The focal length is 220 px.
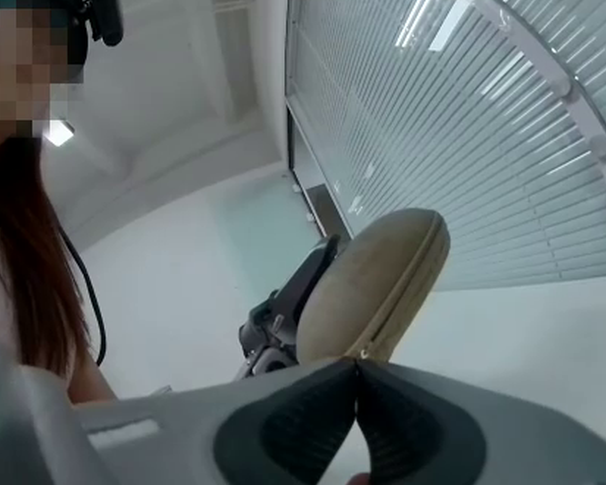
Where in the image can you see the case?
(379, 270)

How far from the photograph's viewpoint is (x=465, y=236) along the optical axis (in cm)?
45.9

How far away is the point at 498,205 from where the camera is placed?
34.0cm

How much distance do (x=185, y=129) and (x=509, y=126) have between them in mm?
3490

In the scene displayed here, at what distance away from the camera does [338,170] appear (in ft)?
3.75

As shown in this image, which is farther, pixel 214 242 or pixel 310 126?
pixel 214 242

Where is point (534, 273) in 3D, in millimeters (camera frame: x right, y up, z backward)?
(456, -62, -289)

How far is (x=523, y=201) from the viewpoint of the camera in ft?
0.92

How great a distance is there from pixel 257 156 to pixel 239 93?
0.93 meters

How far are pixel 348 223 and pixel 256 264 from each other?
123.6 cm

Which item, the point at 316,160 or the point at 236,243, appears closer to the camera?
the point at 316,160

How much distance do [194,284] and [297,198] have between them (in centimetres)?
137.3

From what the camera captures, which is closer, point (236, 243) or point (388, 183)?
point (388, 183)

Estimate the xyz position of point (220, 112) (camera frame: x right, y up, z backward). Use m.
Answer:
(-1.122, 1.669, -2.676)

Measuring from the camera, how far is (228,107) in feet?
8.67

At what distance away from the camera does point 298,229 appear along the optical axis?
2294 millimetres

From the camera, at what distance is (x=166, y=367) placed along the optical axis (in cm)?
204.5

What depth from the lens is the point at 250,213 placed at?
7.721ft
